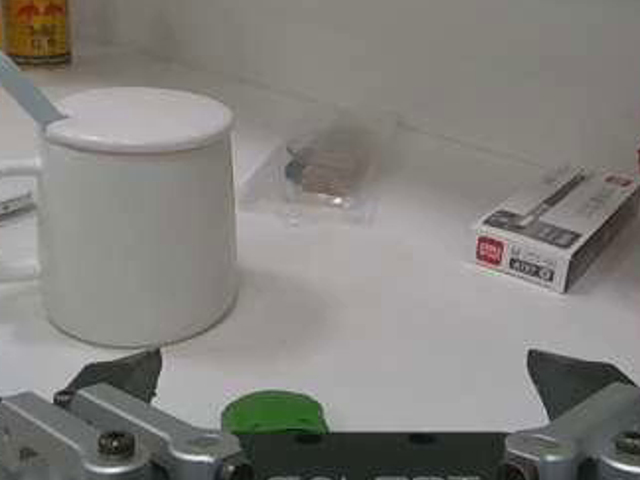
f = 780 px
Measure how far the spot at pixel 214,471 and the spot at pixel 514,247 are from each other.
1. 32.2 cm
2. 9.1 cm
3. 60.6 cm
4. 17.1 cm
1. 32.2 cm
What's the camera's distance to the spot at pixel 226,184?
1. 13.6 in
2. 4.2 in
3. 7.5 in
1. 13.6 in
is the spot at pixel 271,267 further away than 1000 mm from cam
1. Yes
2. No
2. No
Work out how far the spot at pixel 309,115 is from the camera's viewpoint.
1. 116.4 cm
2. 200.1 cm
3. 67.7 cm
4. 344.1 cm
3. 67.7 cm
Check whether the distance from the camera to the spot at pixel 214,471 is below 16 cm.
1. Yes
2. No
1. Yes
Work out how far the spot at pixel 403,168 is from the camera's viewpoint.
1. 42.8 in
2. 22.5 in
2. 22.5 in
